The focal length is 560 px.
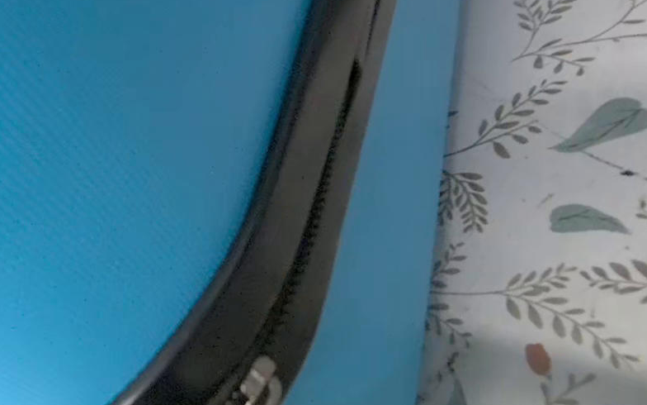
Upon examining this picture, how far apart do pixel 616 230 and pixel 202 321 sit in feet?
0.491

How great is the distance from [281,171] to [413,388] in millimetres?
99

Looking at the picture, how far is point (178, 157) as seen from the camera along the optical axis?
8.4 cm

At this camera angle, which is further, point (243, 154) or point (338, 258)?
point (338, 258)

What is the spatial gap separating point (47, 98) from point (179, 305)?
3.8cm

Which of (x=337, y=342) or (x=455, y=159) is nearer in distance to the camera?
(x=337, y=342)

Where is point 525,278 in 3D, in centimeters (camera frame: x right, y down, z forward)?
(6.4, 2.4, 19.3)

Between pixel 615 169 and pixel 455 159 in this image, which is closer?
pixel 615 169

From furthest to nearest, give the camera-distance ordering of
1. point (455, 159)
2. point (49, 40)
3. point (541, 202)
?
point (455, 159) → point (541, 202) → point (49, 40)

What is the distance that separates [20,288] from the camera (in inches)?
2.79

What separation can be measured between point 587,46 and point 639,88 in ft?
0.104

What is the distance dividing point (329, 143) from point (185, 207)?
37 millimetres

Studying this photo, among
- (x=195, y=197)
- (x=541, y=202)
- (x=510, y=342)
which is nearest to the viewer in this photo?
(x=195, y=197)

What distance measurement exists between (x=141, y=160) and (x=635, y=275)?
0.157 metres

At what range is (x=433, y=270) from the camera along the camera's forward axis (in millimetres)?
209

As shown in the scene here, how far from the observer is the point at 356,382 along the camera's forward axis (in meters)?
0.140

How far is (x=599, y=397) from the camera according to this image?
0.163 metres

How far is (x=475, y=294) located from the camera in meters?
0.196

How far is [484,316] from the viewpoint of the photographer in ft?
0.627

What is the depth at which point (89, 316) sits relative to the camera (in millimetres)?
79

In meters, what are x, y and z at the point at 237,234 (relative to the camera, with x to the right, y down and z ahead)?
(-0.016, 0.005, 0.097)

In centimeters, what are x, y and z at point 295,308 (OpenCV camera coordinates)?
(-0.6, 1.9, 10.5)

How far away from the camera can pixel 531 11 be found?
0.268m
